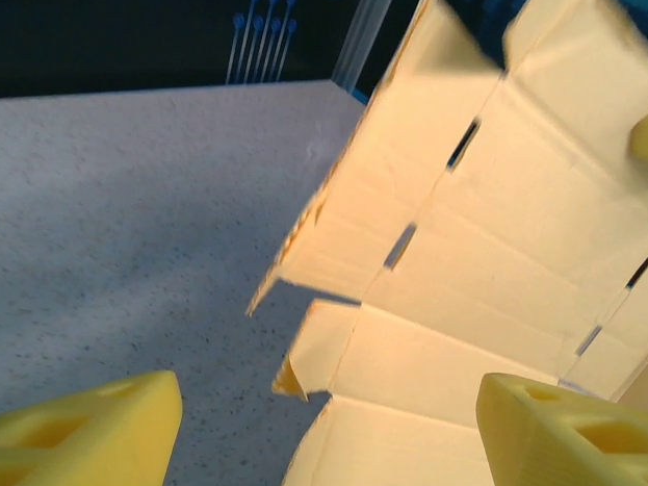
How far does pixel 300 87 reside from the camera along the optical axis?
70.8cm

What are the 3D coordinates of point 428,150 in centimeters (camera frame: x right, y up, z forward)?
(3.7, 3.3, 14.3)

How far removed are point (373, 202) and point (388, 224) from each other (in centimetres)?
1.3

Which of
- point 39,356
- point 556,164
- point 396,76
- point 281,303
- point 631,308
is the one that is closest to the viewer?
point 396,76

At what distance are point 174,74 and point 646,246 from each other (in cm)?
56.3

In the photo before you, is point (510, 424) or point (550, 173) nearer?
point (510, 424)

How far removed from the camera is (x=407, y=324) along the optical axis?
0.178m

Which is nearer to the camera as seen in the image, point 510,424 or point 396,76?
point 510,424

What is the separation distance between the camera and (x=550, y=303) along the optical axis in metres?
0.202

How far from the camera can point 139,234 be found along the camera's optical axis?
34.5 cm

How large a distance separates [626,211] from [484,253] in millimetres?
77

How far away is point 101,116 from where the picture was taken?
0.445 metres

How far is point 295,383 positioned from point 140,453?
0.071 m

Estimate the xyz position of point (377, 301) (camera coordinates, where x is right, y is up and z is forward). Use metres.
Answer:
(0.022, -0.024, 0.168)

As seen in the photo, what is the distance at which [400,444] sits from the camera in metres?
0.191

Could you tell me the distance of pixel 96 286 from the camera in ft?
0.969

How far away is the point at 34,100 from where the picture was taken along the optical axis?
16.64 inches

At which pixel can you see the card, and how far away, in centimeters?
[489, 256], 17.8 centimeters
